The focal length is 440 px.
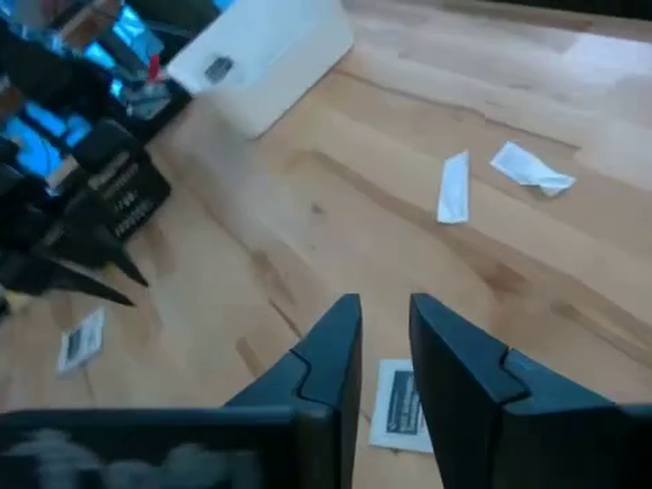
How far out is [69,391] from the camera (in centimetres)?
42.8

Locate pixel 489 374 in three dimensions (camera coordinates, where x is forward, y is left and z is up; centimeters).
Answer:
(6.6, -2.5, -2.0)

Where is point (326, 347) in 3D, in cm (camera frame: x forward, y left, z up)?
(7.6, 0.0, -1.7)

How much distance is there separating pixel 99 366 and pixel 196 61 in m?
0.35

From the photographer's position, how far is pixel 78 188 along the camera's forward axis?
33.2 centimetres

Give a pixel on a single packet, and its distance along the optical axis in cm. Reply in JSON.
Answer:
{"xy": [398, 405], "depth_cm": 26.2}

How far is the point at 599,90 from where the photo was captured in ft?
1.02

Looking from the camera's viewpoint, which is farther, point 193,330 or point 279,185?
point 279,185

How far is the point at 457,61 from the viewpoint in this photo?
405mm

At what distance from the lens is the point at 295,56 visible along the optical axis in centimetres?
47.3

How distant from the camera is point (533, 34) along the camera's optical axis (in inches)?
14.72

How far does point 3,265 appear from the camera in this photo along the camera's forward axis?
0.31 metres

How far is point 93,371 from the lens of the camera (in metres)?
0.43

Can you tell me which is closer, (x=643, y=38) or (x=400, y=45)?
(x=643, y=38)

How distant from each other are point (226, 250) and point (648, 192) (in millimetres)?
337

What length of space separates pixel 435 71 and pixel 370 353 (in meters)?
0.28

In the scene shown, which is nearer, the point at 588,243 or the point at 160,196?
the point at 588,243

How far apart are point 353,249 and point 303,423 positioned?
1.007 ft
